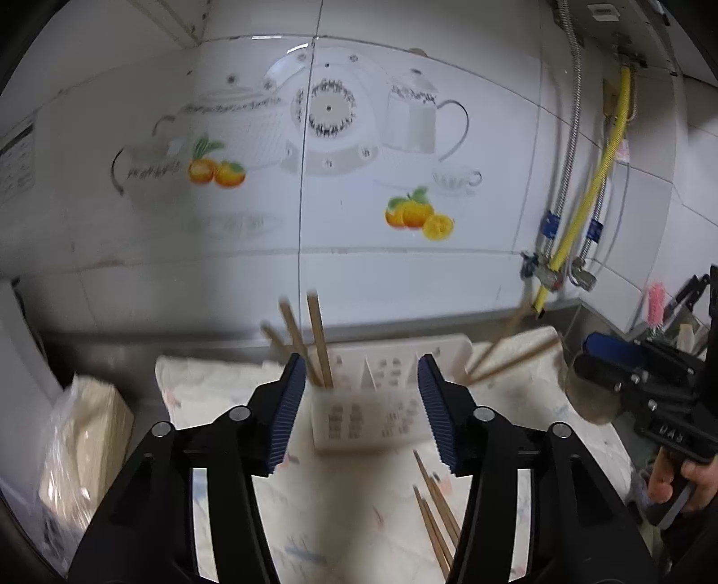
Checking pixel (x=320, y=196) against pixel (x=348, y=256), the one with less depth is pixel (x=320, y=196).
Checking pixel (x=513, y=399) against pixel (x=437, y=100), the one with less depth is pixel (x=437, y=100).
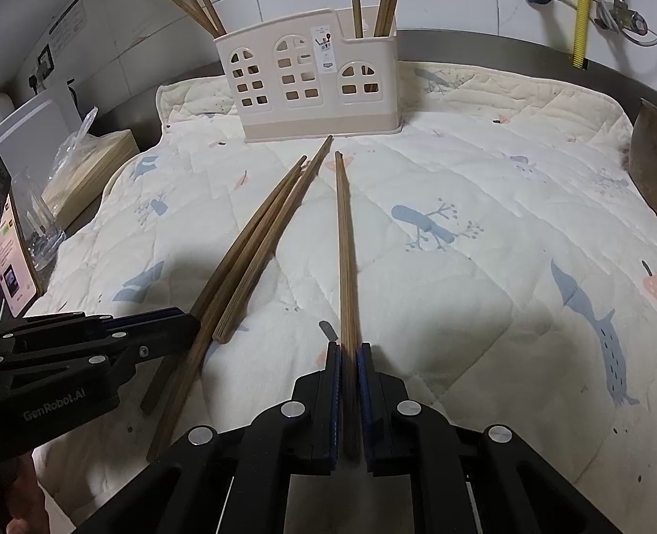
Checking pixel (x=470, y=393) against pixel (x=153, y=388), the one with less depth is pixel (x=470, y=393).
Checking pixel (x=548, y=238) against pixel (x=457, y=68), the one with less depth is pixel (x=548, y=238).
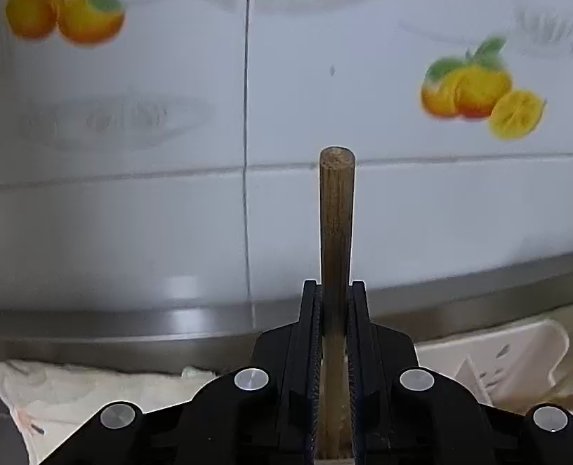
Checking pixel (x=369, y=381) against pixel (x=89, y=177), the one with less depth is pixel (x=369, y=381).
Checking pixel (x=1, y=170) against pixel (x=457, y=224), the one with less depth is pixel (x=1, y=170).
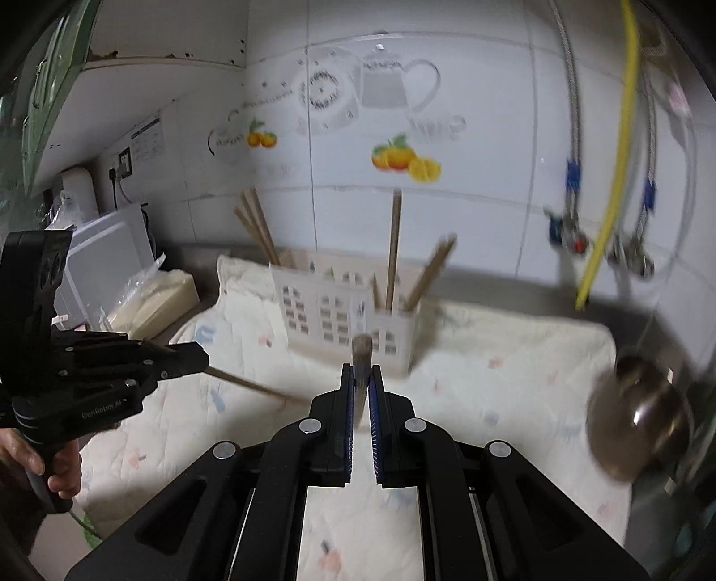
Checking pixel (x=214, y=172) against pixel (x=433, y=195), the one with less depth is pixel (x=433, y=195).
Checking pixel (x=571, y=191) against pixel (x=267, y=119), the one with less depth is pixel (x=571, y=191).
